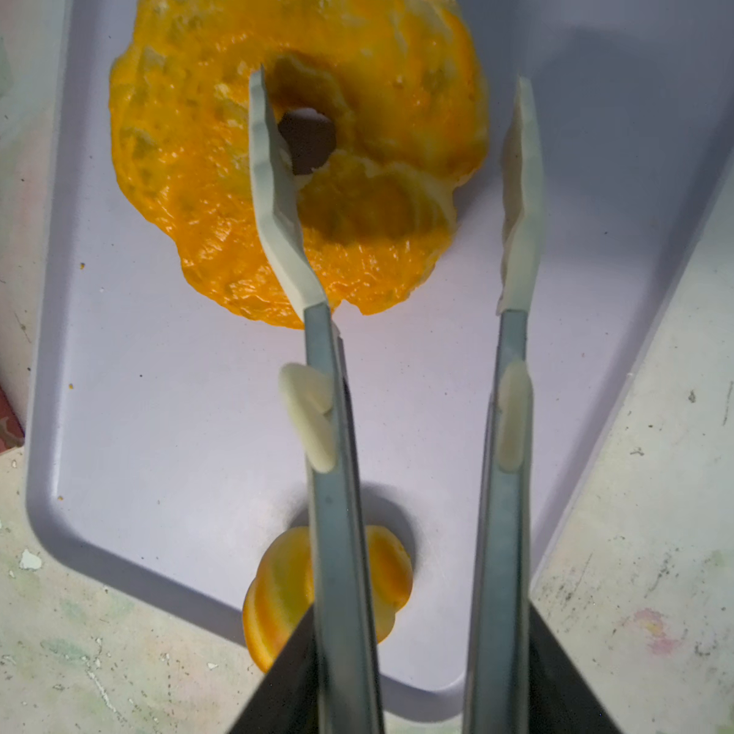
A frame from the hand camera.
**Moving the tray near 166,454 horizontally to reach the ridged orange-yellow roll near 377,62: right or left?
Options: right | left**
right

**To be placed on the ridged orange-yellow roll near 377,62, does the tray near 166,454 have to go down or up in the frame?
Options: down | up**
up

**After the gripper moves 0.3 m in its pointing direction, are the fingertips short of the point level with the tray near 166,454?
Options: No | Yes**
No

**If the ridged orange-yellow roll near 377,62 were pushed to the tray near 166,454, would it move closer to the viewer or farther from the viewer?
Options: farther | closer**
farther

